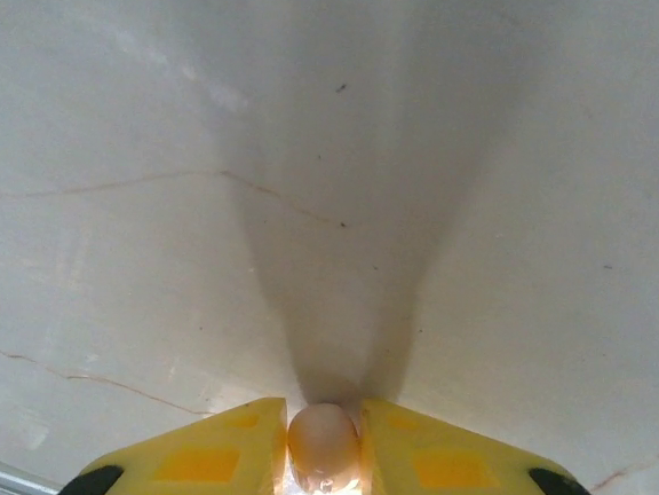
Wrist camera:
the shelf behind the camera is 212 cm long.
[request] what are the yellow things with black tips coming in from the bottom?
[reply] they're the fingers of a gripper.
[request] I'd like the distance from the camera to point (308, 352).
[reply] 8.5 centimetres
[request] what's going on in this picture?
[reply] two yellow gripper fingers are holding a small, rounded, peach-pink object above a pale, cracked surface with a few dark specks.
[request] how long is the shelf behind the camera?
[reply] 212 cm
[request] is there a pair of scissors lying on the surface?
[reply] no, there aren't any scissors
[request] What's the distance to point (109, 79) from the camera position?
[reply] 5.5 centimetres
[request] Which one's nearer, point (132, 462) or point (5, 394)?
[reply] point (132, 462)
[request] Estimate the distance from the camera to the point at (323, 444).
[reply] 8.8 centimetres
